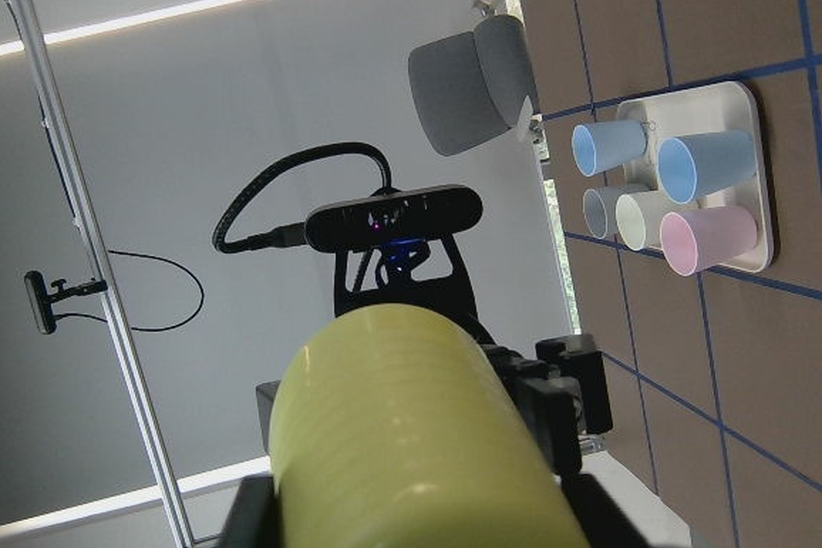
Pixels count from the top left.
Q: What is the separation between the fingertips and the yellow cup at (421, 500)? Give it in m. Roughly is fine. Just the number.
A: 0.05
